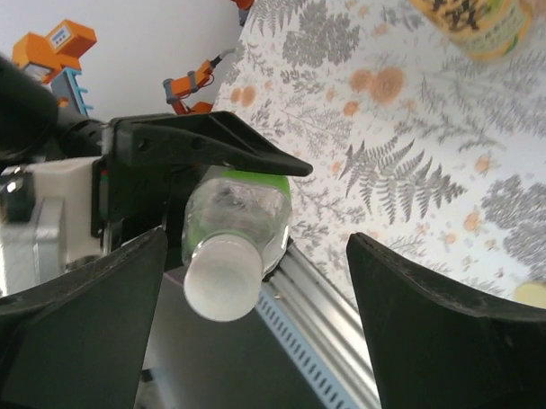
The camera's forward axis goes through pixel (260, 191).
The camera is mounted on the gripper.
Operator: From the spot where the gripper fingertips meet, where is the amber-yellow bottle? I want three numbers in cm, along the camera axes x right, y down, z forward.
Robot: 18.0, -16.1, 12.9
